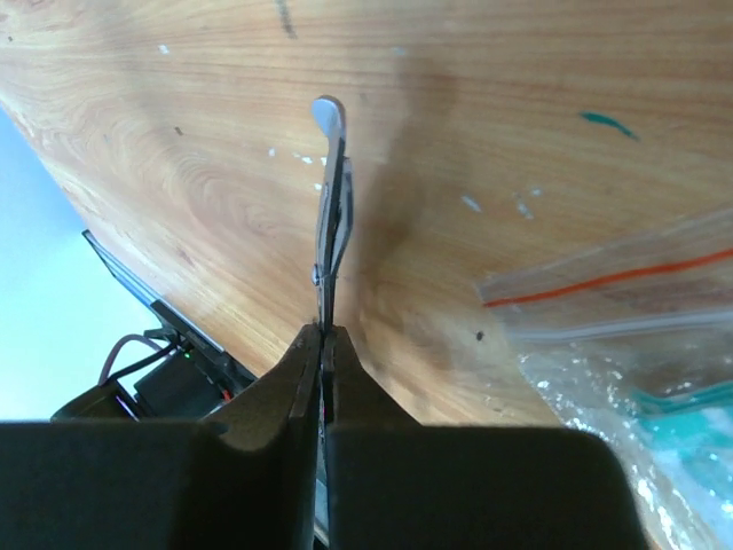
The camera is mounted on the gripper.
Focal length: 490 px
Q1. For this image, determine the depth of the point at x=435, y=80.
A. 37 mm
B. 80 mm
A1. B

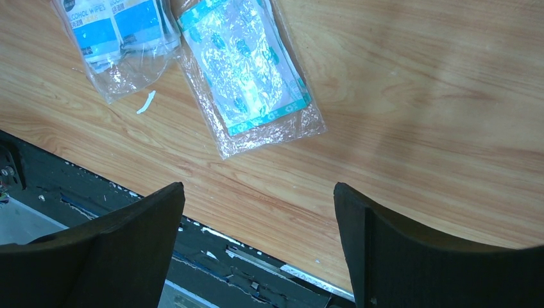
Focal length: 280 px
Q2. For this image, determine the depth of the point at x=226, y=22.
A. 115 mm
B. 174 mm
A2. B

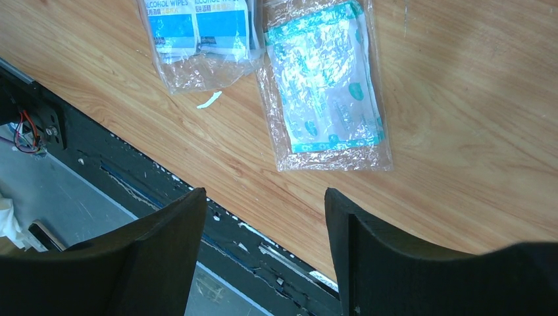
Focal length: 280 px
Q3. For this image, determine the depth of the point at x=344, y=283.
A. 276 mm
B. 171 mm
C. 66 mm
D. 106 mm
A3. D

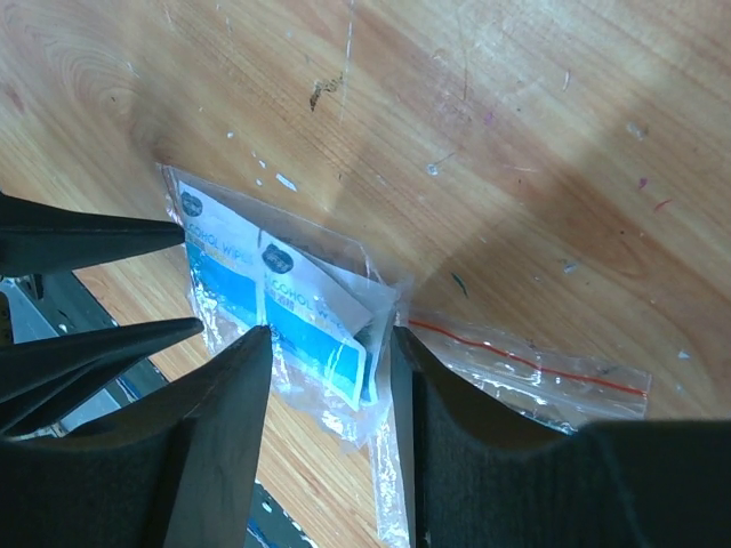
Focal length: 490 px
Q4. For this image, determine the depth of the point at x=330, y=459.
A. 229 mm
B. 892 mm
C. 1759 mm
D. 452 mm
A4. A

